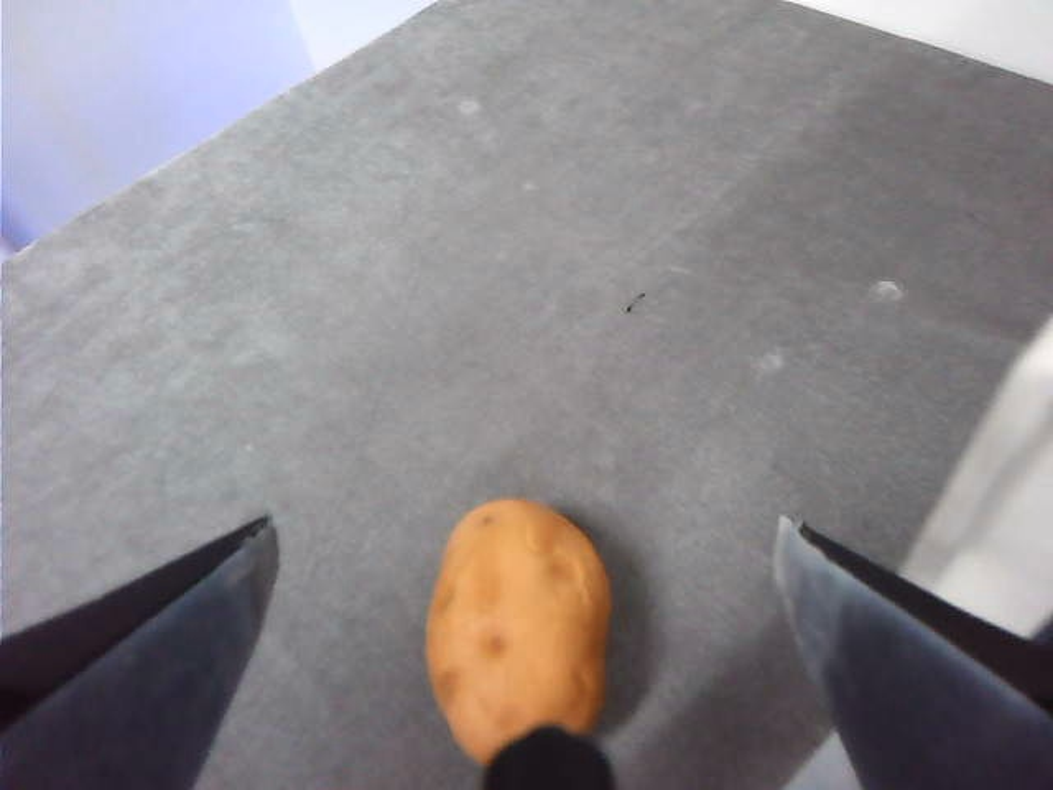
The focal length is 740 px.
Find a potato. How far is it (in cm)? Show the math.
Pixel: (519, 627)
Endpoints: (509, 743), (527, 500)
Size in the image = sqrt((527 - 509)**2 + (743 - 500)**2) = 244 px
Physical size ~ 8.0 cm
Distance from the camera = focal length * physical size / size in the image = 740 * 8.0 / 244 = 24.3 cm
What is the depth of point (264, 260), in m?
0.421
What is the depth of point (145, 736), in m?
0.092
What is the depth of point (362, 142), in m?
0.473
